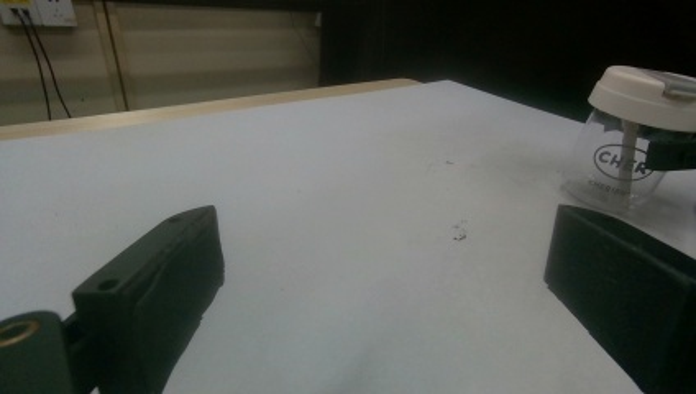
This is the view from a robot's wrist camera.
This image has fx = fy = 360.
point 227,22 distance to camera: 147.1 cm
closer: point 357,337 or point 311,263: Point 357,337
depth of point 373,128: 43.4 cm
